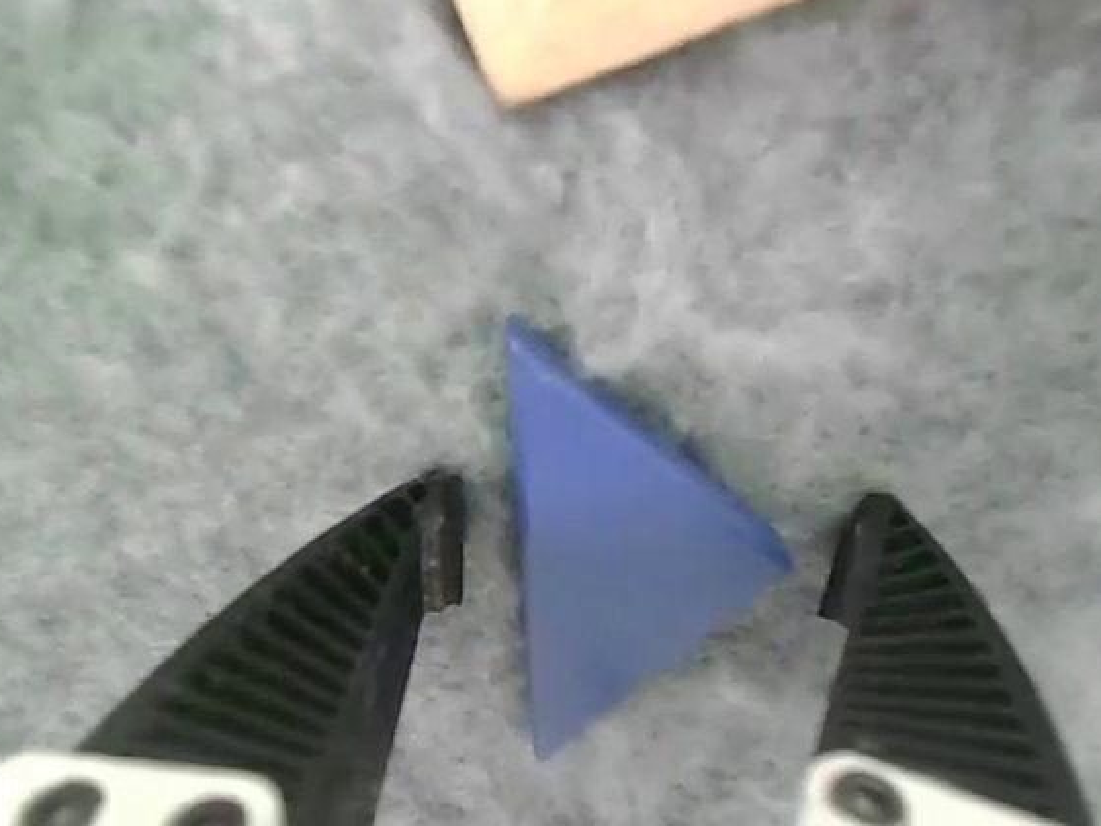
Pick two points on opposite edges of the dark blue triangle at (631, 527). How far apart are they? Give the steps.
Real span ≈ 3.0 cm
Opposite edges: (517, 537), (763, 517)
Apparent span = √((763 − 517)² + (537 − 517)²) = 247 px
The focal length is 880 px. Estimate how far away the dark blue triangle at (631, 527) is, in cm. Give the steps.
Depth = focal length × real span ÷ apparent span = 880 × 3.0 ÷ 247 = 10.7 cm
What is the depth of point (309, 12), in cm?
8.9
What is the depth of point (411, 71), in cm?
9.1
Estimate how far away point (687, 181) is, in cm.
9.5
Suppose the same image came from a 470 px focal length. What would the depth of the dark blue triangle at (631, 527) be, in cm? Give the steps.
Depth = focal length × real span ÷ apparent span = 470 × 3.0 ÷ 247 = 5.7 cm
